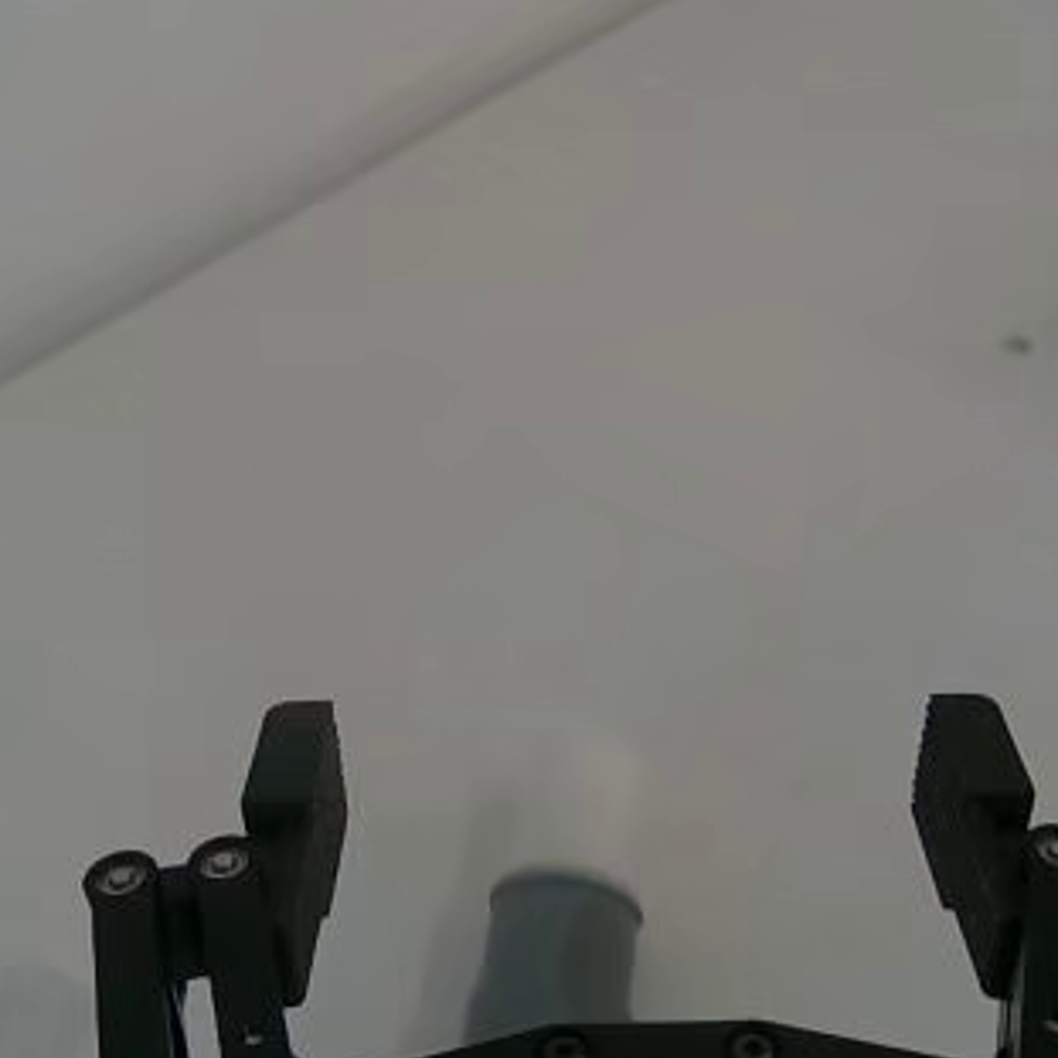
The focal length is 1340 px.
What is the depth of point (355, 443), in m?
0.282
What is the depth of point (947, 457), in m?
0.295
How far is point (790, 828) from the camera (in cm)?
23.3
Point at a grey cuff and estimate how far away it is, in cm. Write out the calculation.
Pixel: (559, 947)
Edges: (483, 952), (635, 970)
Span in the image = sqrt((635 - 483)^2 + (970 - 952)^2) = 153 px
Actual span ≈ 2.4 cm
Depth = focal length * actual span / span in the image = 1340 * 2.4 / 153 = 21.0 cm
